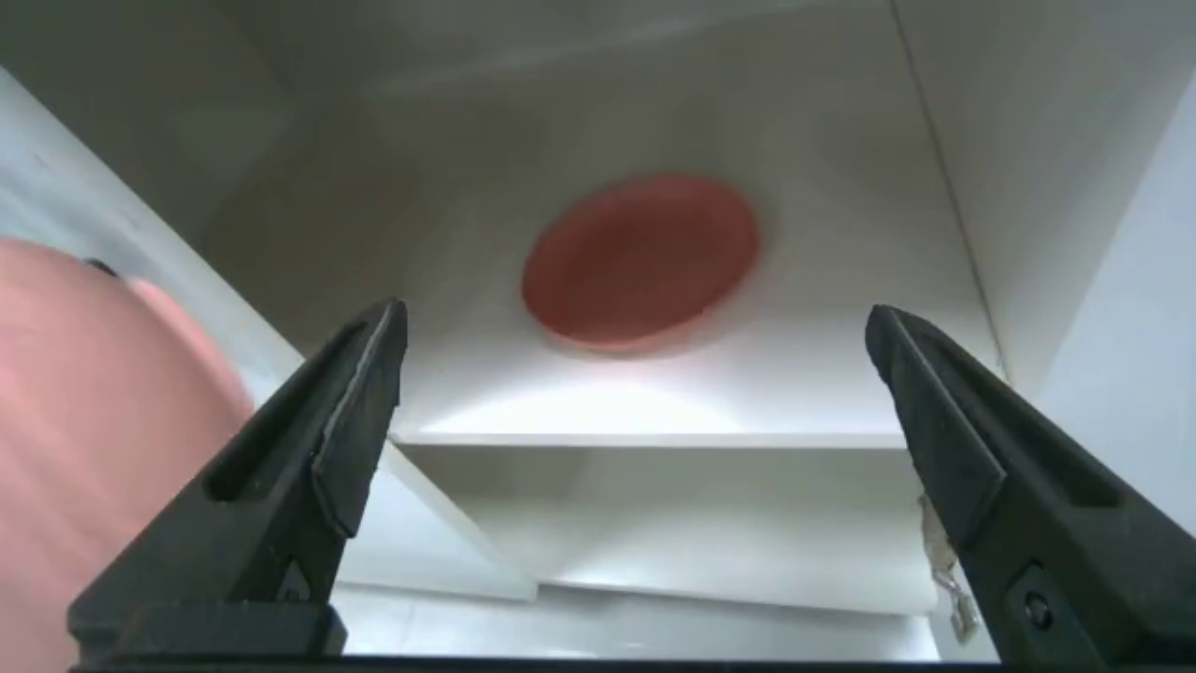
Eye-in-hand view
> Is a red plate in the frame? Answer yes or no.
yes
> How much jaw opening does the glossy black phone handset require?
not in view
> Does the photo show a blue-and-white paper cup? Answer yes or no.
no
